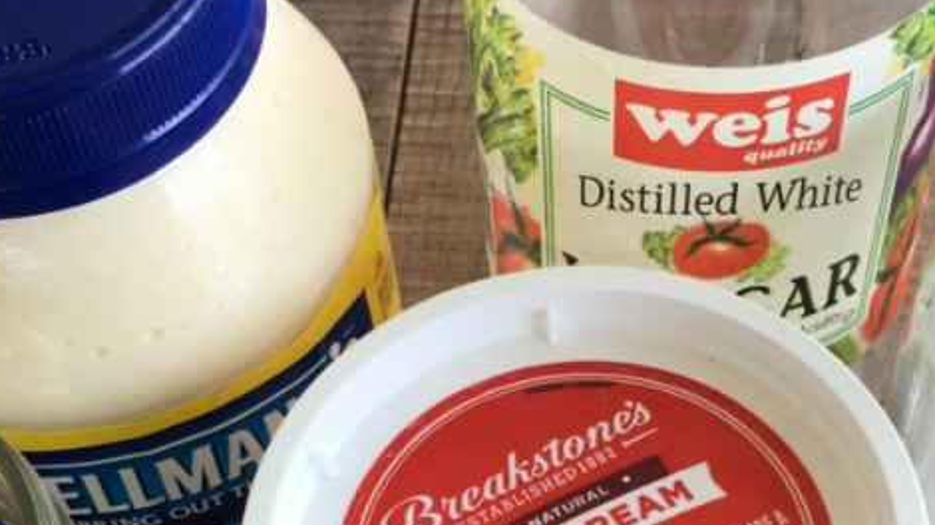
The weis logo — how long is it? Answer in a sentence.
I'd guess 4.4 cm.
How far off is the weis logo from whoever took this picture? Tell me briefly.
Depth: 46.5 cm.
